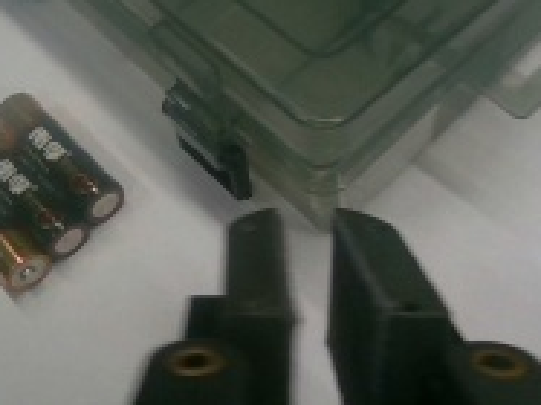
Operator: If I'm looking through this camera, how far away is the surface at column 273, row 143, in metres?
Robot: It's 0.144 metres away.
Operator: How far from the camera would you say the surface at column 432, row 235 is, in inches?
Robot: It's 6.7 inches away.
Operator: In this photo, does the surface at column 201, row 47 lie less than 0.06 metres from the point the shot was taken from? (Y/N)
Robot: N
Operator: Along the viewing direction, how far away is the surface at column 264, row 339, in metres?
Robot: It's roughly 0.076 metres from the lens.
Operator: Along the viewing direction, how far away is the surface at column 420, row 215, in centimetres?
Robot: The depth is 17.4 centimetres.
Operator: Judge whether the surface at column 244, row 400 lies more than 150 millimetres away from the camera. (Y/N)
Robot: N
